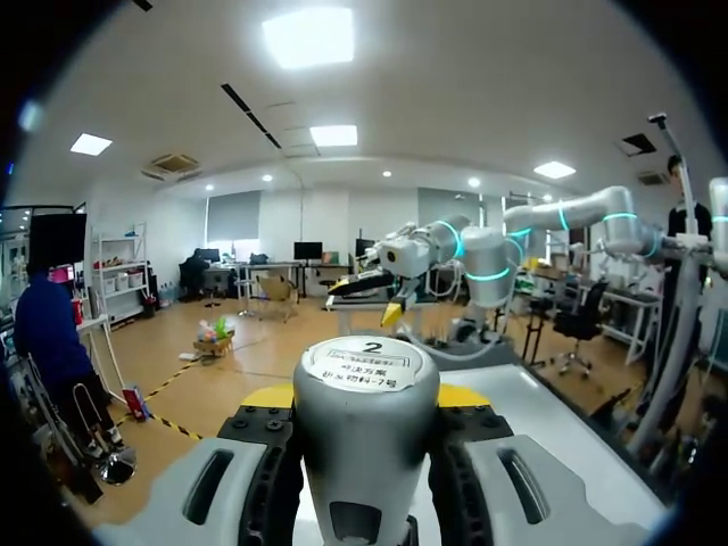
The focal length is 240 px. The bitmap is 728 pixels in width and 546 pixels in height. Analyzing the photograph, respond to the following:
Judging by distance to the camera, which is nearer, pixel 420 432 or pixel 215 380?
pixel 420 432

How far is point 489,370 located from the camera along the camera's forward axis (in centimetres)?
59.7

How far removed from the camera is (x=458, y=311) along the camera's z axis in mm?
3852

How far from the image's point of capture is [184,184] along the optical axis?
11.256 ft

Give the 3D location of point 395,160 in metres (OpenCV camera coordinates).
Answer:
(0.417, -1.980, 3.582)

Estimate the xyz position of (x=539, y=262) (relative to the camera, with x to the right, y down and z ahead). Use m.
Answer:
(3.253, -0.376, 3.775)

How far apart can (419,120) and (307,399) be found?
120.33 inches

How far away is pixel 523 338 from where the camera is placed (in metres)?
2.593

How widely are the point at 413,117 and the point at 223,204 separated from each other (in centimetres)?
454.4

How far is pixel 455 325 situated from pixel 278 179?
13.478ft

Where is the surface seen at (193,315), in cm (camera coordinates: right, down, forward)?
(-304.0, 58.6, 333.0)

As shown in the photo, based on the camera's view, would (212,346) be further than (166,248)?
No

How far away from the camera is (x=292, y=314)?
386.1 cm

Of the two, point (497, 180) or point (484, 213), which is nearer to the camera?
point (497, 180)

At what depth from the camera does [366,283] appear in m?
0.499

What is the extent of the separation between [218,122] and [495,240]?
302.9cm

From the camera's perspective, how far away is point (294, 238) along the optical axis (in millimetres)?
4897

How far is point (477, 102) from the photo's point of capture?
1.787 m

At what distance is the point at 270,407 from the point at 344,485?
0.133ft

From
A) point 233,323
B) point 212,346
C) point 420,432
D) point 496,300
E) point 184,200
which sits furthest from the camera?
point 184,200

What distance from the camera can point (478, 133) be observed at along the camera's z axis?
8.108 feet

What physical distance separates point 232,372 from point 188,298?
12.286 feet

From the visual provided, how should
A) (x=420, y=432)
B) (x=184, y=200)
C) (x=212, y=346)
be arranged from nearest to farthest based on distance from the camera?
1. (x=420, y=432)
2. (x=212, y=346)
3. (x=184, y=200)
